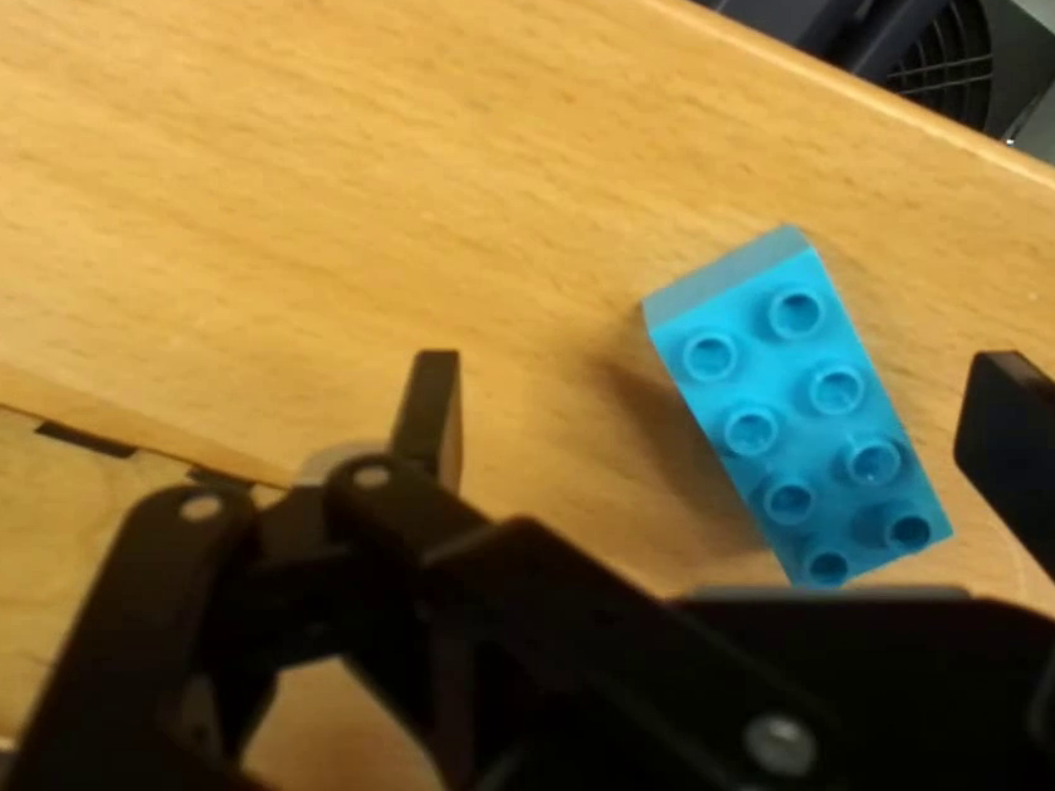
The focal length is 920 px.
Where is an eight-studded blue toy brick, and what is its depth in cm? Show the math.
Position in the image: (790, 413)
Edges: (716, 260), (871, 570)
Apparent span = sqrt((871 - 716)^2 + (570 - 260)^2) = 347 px
True span ≈ 6.5 cm
Depth = focal length * true span / apparent span = 920 * 6.5 / 347 = 17.2 cm
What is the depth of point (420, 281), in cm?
17.9
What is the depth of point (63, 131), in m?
0.172
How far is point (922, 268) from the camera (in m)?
0.173
